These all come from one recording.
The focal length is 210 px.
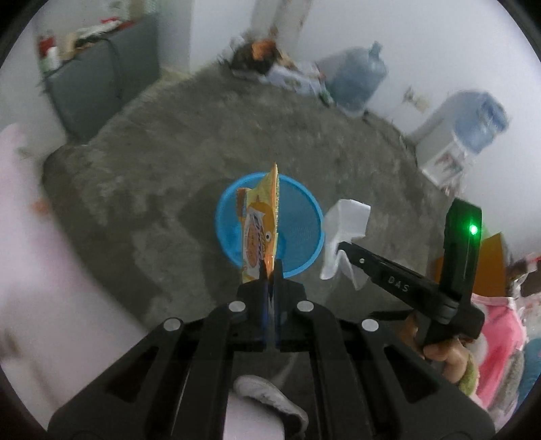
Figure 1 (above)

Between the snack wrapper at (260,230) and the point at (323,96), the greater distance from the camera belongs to the point at (323,96).
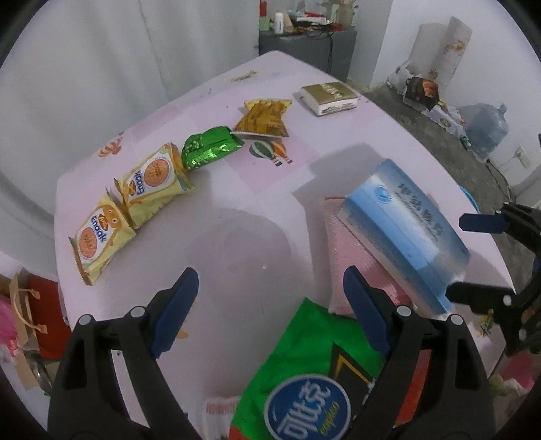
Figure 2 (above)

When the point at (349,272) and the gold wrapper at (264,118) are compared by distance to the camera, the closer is the point at (349,272).
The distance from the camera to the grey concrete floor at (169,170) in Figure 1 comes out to 0.68 m.
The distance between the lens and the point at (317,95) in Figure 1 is 1.04 m.
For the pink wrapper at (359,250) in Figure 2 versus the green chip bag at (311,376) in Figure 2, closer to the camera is the green chip bag.
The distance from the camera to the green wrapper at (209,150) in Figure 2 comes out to 0.22 m.
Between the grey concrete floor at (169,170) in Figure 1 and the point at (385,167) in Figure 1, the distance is 1.03 m.
